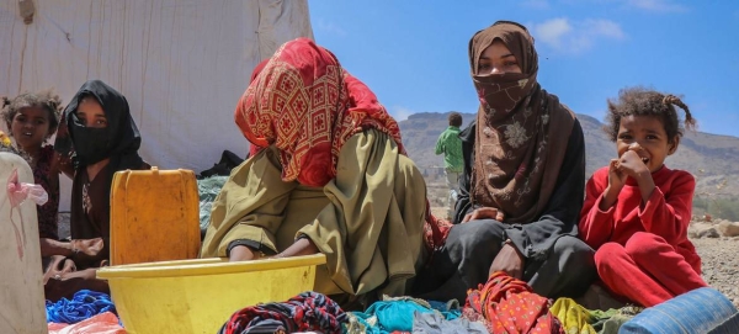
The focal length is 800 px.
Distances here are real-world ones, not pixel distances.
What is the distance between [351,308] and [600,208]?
2.92ft

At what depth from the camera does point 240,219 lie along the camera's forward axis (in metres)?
2.79

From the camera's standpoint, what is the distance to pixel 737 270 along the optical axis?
551 centimetres

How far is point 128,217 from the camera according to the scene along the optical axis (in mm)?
2826

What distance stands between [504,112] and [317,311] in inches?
52.3

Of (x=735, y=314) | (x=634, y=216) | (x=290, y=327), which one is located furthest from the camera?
(x=634, y=216)

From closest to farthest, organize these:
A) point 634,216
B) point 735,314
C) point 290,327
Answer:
point 290,327, point 735,314, point 634,216

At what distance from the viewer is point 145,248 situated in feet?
9.35

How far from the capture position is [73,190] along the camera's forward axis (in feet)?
12.2

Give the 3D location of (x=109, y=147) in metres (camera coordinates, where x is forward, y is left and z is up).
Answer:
(3.66, 1.20, 0.09)

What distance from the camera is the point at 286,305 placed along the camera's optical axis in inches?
69.9

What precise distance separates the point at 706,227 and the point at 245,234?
7.74 metres

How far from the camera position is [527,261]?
2641mm

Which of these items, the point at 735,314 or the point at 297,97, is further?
the point at 297,97

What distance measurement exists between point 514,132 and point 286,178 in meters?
0.82

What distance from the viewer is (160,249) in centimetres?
287

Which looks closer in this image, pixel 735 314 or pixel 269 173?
pixel 735 314

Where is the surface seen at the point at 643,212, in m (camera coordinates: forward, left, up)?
(2.47, -0.85, -0.14)

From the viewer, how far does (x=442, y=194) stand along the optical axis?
25516 mm

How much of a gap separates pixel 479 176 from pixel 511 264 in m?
0.45

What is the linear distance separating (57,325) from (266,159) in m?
0.90

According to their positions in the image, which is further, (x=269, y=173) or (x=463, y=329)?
(x=269, y=173)

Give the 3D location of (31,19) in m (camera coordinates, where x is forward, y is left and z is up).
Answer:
(5.98, 2.54, 1.11)
